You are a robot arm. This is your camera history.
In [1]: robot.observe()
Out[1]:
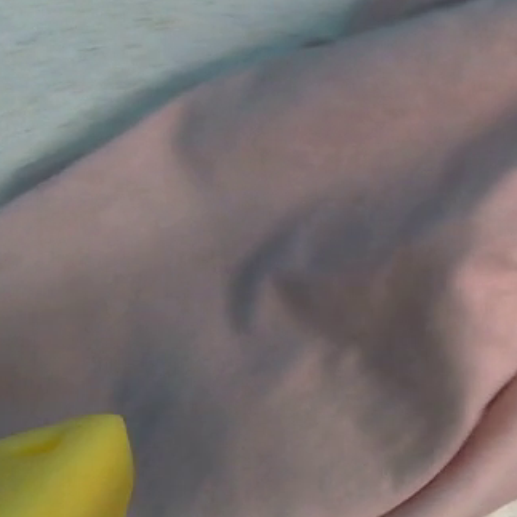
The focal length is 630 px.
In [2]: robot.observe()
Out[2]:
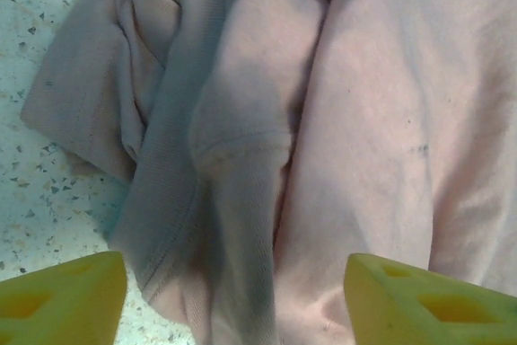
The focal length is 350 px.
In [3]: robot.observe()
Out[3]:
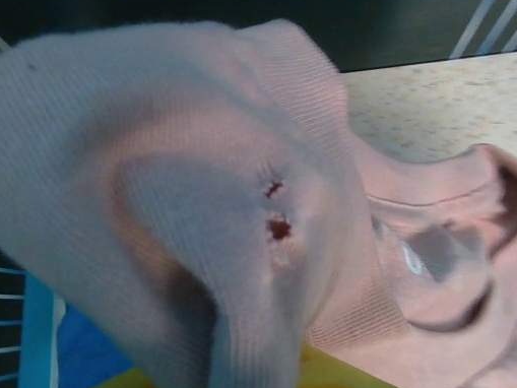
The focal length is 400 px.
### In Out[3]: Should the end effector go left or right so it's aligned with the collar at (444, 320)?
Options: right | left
right

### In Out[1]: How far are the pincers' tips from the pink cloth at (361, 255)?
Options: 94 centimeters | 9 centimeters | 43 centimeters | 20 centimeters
9 centimeters

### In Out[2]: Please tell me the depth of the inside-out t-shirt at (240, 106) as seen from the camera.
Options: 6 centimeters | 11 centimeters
11 centimeters

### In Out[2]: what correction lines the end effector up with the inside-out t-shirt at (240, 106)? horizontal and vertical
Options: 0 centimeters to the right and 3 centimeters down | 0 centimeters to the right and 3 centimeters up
0 centimeters to the right and 3 centimeters up

